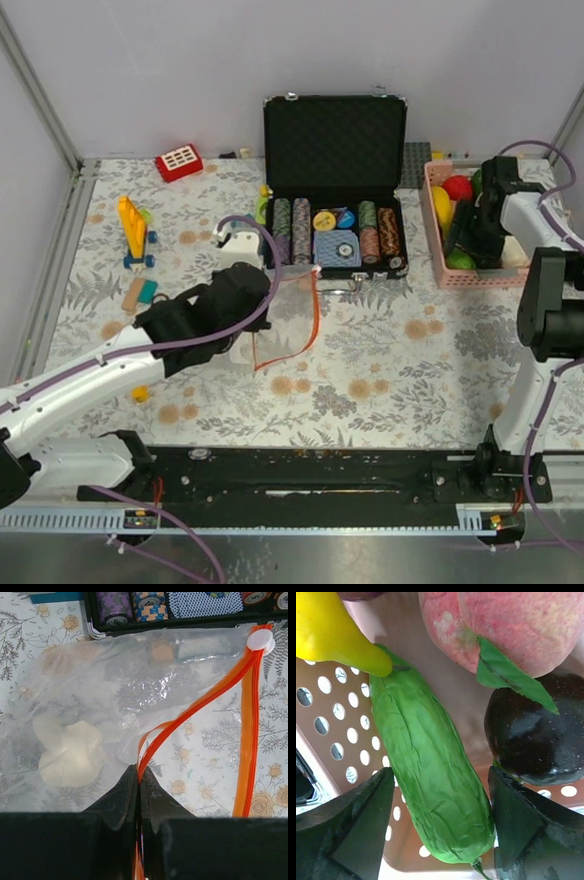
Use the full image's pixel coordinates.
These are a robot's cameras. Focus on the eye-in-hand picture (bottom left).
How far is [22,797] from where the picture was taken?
0.989 feet

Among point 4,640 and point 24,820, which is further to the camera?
point 4,640

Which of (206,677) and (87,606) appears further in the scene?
(206,677)

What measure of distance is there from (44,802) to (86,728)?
10.2 cm

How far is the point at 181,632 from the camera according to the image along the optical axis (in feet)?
1.026

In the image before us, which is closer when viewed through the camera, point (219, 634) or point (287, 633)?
point (219, 634)

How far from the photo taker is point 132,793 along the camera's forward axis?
0.099 m

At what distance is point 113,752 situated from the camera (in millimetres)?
322

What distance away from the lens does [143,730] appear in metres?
0.330

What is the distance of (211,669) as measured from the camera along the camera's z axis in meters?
0.352

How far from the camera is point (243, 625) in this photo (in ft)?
1.072

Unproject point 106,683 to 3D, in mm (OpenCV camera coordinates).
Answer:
(-48, -67, 329)

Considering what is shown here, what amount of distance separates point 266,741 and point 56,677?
0.290m

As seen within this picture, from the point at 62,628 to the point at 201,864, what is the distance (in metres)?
0.351

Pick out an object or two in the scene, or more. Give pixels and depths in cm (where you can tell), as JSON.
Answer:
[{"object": "black chip case", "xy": [199, 623], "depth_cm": 31.8}, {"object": "clear floppy plastic zip-top bag", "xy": [67, 700]}]

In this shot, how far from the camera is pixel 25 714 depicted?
311 mm

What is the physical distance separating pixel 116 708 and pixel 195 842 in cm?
30.3

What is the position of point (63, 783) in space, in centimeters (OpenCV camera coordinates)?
(-9.7, 5.8, 31.0)
